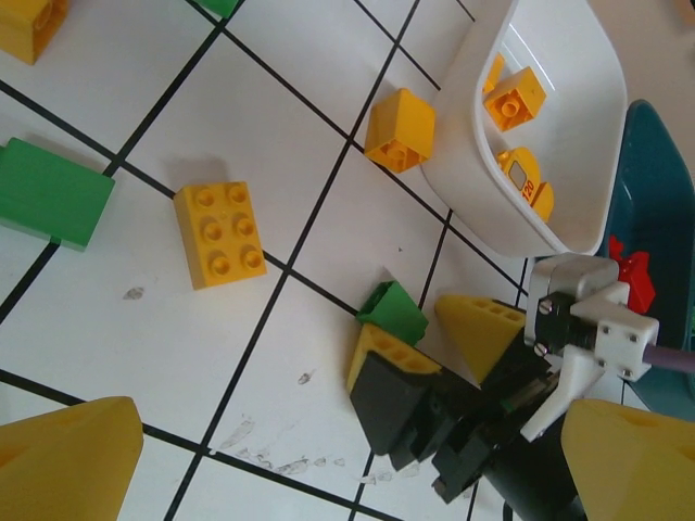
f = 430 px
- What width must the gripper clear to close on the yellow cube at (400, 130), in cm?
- 4 cm
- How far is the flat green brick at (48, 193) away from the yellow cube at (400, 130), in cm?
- 19 cm
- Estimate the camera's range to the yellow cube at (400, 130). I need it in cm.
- 27 cm
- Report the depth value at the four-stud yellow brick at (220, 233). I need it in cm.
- 20 cm
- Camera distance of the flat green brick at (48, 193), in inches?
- 7 in
